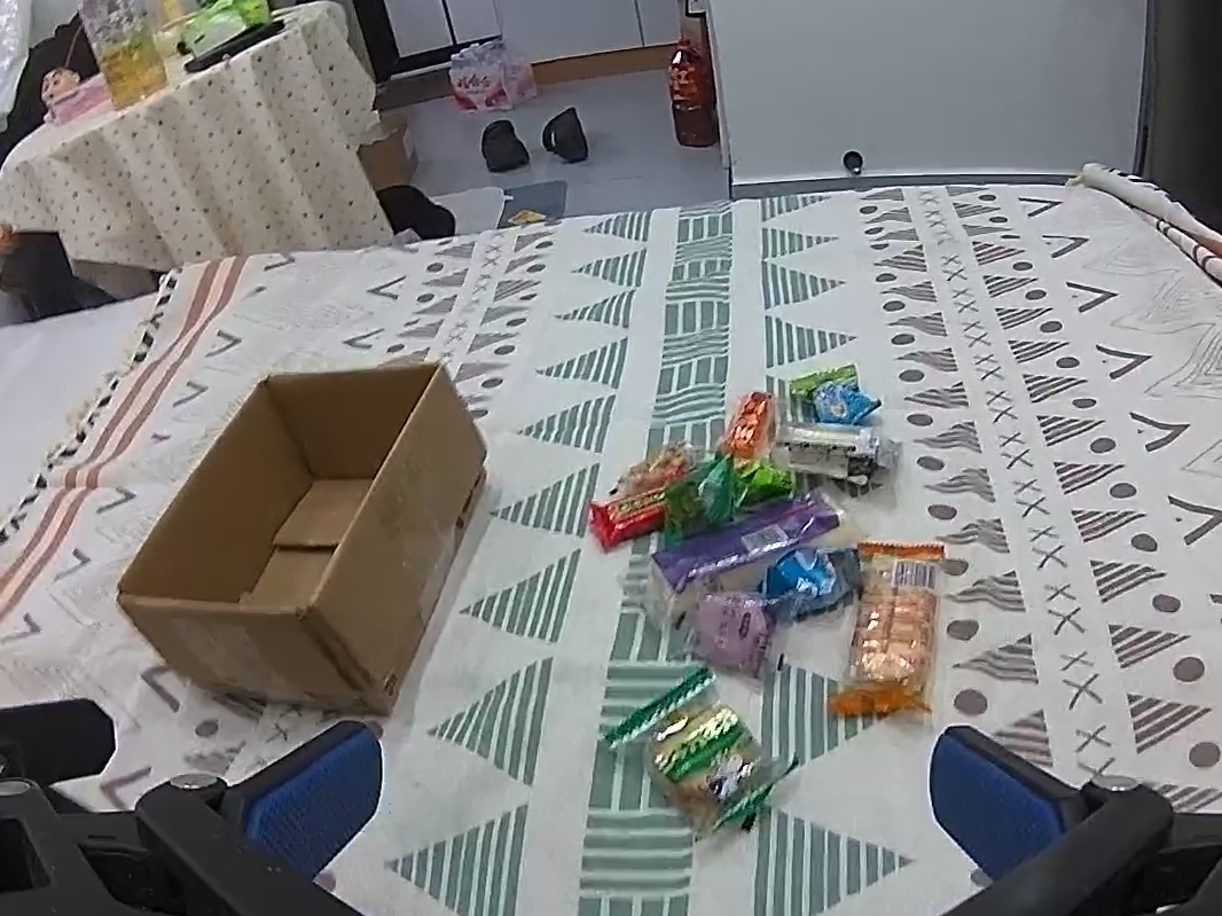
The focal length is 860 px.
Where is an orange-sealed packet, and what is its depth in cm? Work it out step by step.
Location: (900, 578)
Edges: (855, 625), (936, 636)
Size in pixels = √((936 − 855)² + (636 − 625)²) = 82 px
True size ≈ 4.2 cm
Depth = focal length × true size / size in pixels = 860 × 4.2 / 82 = 44.0 cm
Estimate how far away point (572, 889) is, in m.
0.381
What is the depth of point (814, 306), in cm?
68.1
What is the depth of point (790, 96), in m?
1.621
